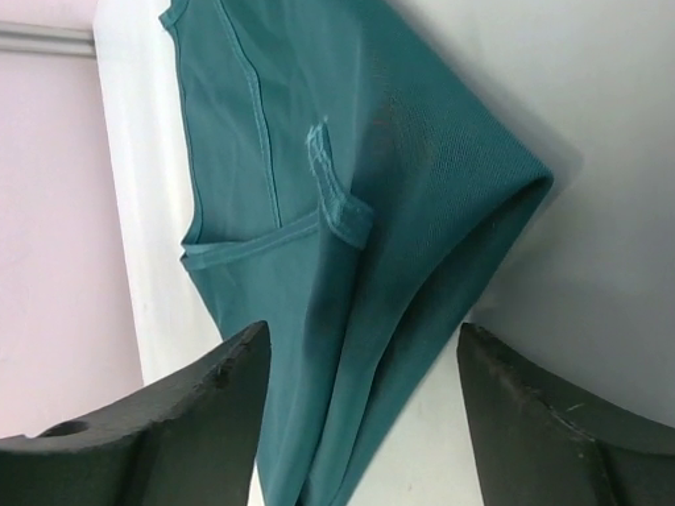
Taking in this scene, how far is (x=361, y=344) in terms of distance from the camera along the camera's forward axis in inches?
6.57

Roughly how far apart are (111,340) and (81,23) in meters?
0.422

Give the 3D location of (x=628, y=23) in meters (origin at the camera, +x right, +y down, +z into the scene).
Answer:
(0.056, -0.044, 0.097)

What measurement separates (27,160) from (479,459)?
2.488 ft

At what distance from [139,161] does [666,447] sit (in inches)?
22.09

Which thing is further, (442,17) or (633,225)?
(442,17)

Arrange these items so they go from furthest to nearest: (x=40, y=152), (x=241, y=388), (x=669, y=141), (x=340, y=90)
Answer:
(x=40, y=152)
(x=340, y=90)
(x=241, y=388)
(x=669, y=141)

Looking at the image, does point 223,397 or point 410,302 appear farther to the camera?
point 410,302

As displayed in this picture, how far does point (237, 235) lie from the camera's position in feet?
1.007

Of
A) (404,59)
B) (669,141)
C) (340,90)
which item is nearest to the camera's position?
(669,141)

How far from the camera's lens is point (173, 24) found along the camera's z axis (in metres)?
0.361

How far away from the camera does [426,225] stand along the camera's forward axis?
0.426ft

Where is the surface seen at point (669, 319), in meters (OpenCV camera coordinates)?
(0.064, 0.013, 0.095)

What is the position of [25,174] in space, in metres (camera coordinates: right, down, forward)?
(-0.412, -0.103, 0.708)

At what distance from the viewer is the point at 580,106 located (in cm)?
10.8

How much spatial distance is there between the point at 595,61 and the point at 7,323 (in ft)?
2.529

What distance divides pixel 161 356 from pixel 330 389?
448mm

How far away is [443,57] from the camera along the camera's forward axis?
0.470ft

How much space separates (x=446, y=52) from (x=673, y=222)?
0.077 meters

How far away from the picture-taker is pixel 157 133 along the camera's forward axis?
1.509 feet

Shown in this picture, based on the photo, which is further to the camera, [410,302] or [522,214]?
[410,302]

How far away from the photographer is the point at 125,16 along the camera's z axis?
51.3 centimetres

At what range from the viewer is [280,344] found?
259mm
